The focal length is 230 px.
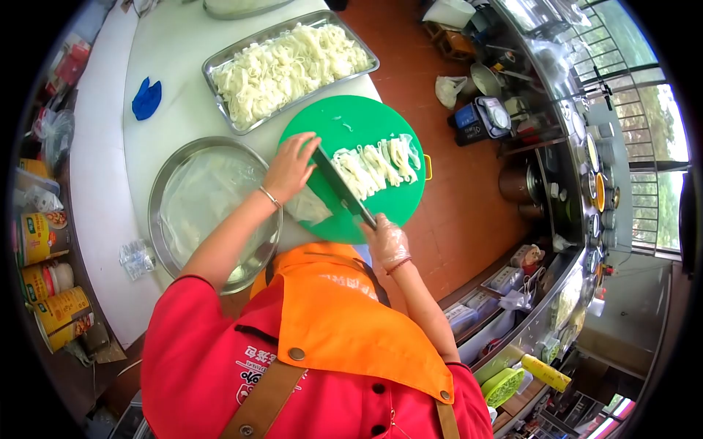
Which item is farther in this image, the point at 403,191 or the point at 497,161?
the point at 497,161

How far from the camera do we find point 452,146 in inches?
59.02

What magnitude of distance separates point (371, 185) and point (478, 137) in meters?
1.234

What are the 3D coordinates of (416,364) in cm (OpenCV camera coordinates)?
(6.8, 15.6, 20.3)

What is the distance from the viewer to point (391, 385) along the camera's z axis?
0.594 ft

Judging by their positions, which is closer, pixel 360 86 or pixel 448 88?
pixel 360 86

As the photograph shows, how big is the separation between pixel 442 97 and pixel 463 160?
529mm

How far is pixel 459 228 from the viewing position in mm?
1585

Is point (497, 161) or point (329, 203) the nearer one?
point (329, 203)

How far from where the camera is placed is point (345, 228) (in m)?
0.576

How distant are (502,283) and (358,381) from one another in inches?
66.83

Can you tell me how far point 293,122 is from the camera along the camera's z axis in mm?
544

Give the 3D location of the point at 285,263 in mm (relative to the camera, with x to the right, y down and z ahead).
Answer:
(-142, 87, 450)

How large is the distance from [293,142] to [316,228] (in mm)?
229

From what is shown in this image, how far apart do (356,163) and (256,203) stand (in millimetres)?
282

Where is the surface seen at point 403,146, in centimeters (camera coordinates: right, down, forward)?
(14.0, -21.6, 60.5)

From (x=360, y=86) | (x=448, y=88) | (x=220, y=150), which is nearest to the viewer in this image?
(x=220, y=150)

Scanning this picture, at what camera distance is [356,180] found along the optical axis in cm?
56.6

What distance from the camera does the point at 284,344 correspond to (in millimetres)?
171

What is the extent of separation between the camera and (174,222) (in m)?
0.504

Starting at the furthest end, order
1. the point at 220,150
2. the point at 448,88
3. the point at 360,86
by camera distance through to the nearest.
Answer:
the point at 448,88 → the point at 360,86 → the point at 220,150

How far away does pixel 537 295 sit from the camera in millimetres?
1170

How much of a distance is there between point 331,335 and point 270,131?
563mm
